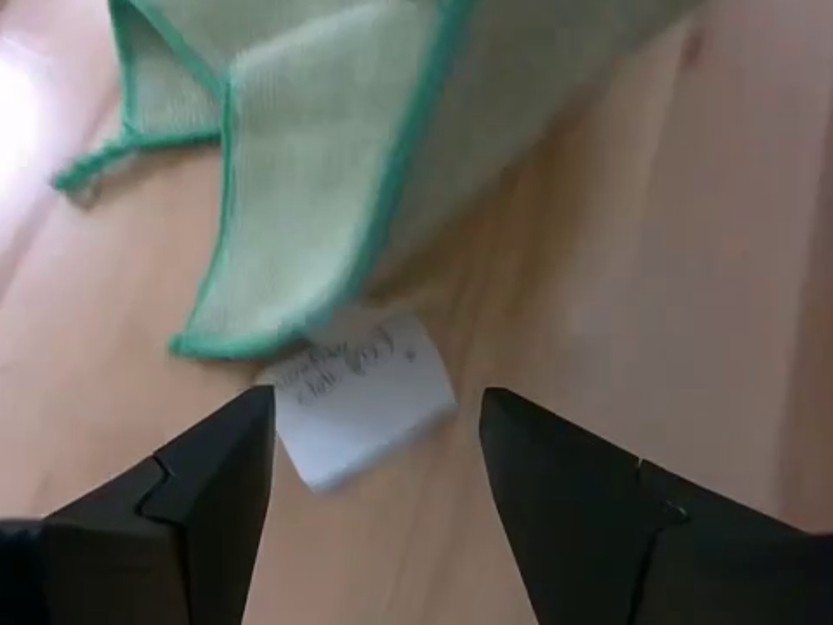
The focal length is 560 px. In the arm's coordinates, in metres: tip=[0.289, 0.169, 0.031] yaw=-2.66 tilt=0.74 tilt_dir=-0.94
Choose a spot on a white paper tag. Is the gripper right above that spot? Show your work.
White paper tag: at (361, 389)
Spot straight below the gripper: (398, 450)
Gap right in the image ≈ -0.010 m
Gap up in the image ≈ 0.018 m
Image right, in the arm's axes = (cos(yaw), sin(yaw)) = (cos(-2.66), sin(-2.66)) = (-0.886, -0.463)
Image up, in the arm's axes = (-sin(yaw), cos(yaw)) = (0.463, -0.886)
Move = gap right · image right + gap up · image up = -0.010 · (-0.886, -0.463) + 0.018 · (0.463, -0.886) = (0.017, -0.011) m
Goal = tip + move = (0.289, 0.169) + (0.017, -0.011) = (0.306, 0.158) m
Distance to move = √(0.017² + (-0.011)²) = 0.02025 m
Lined up (within 0.02 m)? 0.02025 ≥ 0.02, so no
